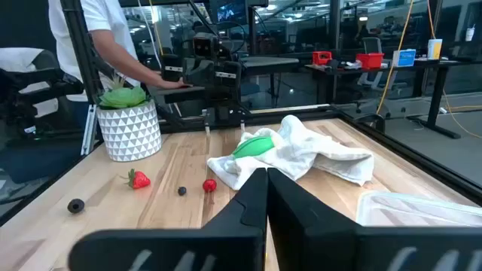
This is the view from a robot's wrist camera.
[request] The red berry @ (x=209, y=184): lateral and vertical shift needed to align the TCP?
[reply] 74 mm left, then 177 mm down.
[request] How much more forward travel do the fingers need to be level with the red berry @ (x=209, y=184)?
[reply] Approx. 280 mm.
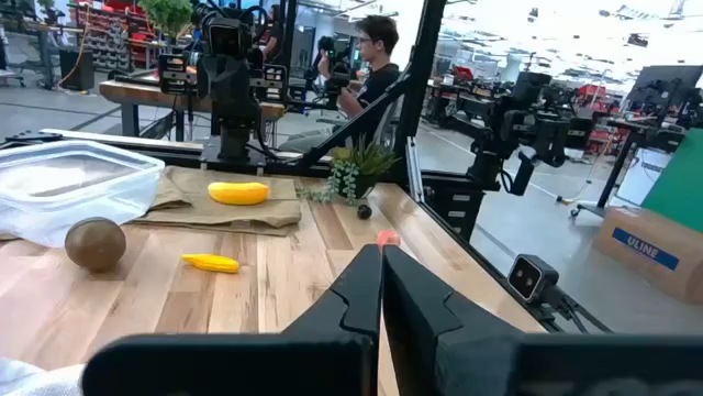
[request] How much more forward travel do the fingers need to be level with the yellow toy banana @ (x=205, y=262)?
[reply] Approx. 255 mm.
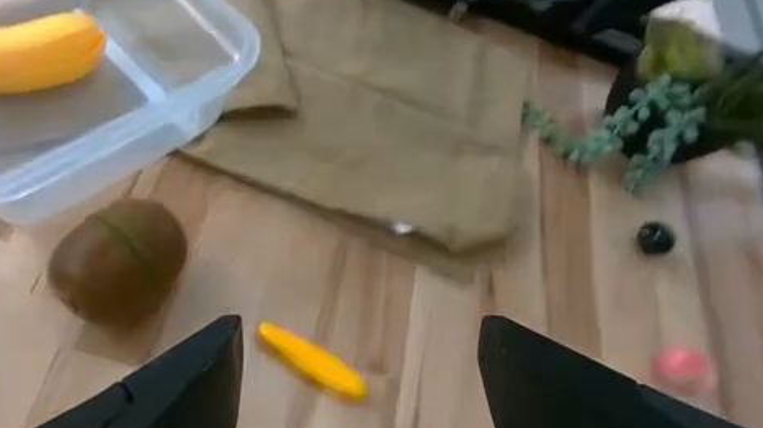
[request] How much more forward travel do the fingers need to be level with the yellow toy banana @ (x=23, y=57)?
[reply] Approx. 211 mm.
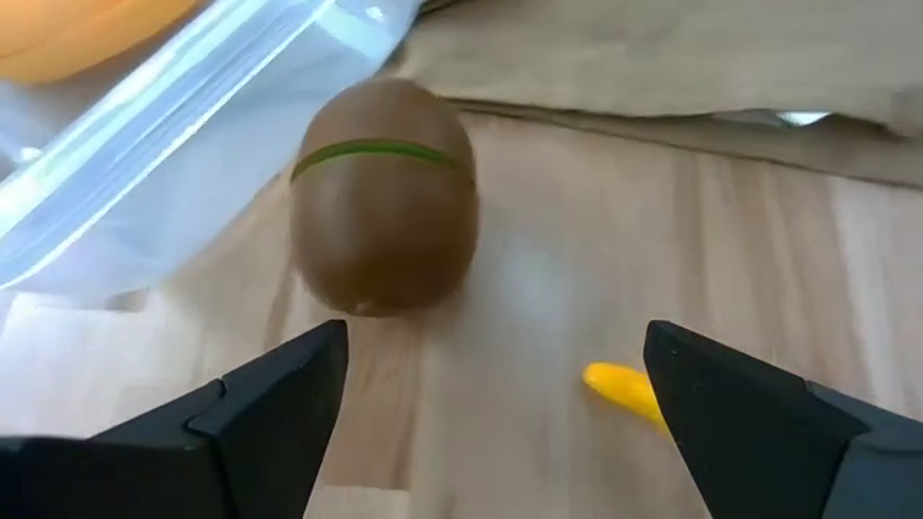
[request] How much more forward travel do the fingers need to be level with the brown kiwi-like ball?
[reply] Approx. 6 mm.
